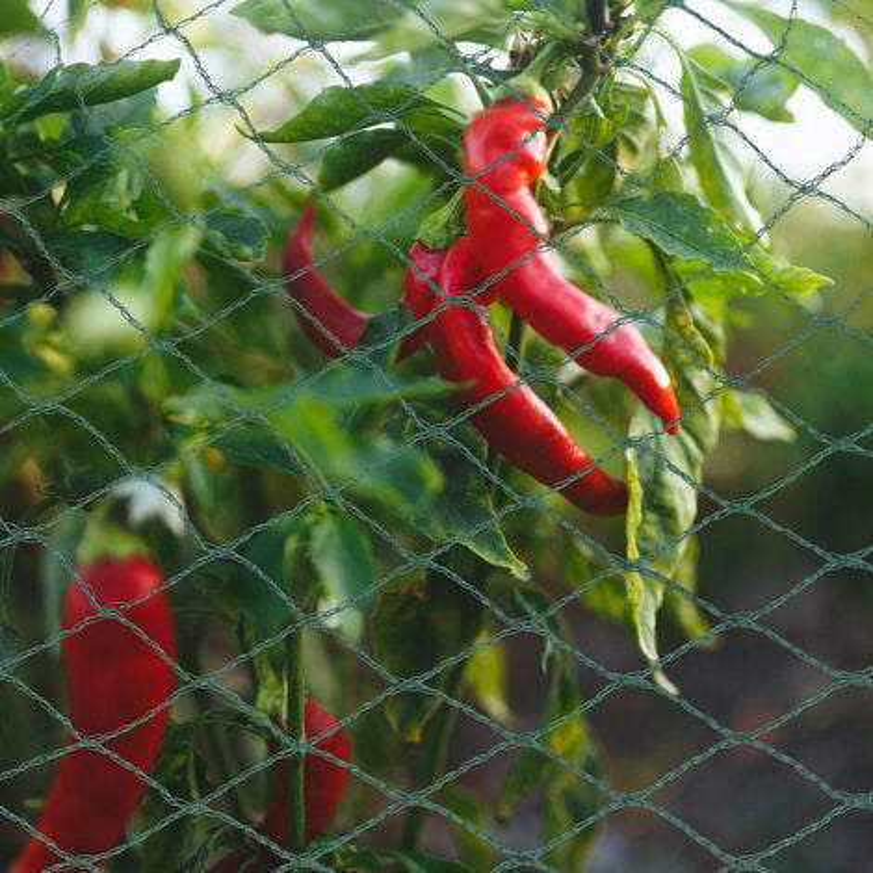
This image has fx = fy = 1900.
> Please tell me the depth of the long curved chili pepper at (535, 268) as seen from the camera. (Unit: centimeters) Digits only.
63.8
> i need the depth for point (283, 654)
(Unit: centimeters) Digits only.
71.1
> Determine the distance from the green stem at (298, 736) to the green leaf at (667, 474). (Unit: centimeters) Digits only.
16.4
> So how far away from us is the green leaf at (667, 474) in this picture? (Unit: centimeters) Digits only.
68.7
